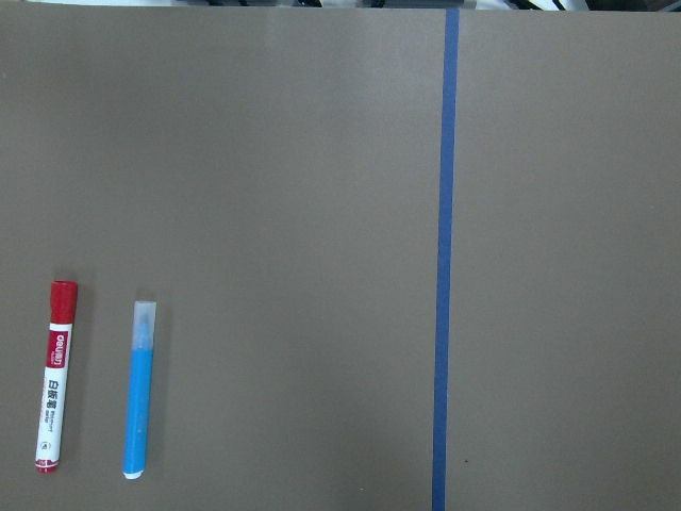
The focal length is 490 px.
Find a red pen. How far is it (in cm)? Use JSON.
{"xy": [65, 292], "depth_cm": 36.2}
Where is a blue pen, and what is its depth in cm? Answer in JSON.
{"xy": [145, 309], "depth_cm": 36.6}
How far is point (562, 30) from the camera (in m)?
0.372
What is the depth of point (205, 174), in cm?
37.3
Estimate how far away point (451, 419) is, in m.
0.378
